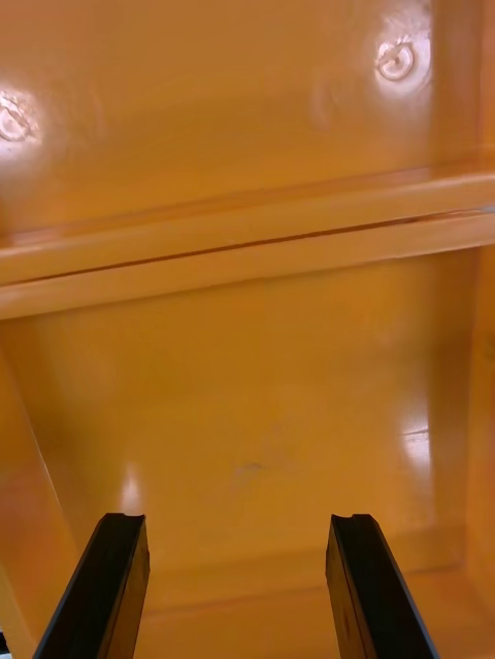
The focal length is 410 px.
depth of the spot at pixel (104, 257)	17.7 cm.
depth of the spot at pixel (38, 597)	25.5 cm.
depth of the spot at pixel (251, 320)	25.7 cm.
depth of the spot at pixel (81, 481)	28.6 cm.
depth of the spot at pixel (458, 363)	27.3 cm.
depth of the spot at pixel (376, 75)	21.7 cm.
